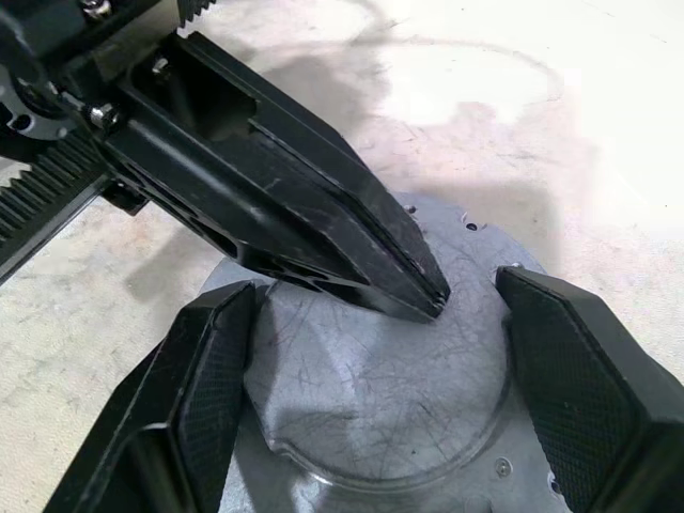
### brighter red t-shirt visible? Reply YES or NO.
NO

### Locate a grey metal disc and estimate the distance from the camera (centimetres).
(x=373, y=395), 8.4 cm

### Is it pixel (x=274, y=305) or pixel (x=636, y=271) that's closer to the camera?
Pixel (x=274, y=305) is closest.

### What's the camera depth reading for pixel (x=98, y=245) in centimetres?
It's about 14.2 cm away.

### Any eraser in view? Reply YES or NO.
NO

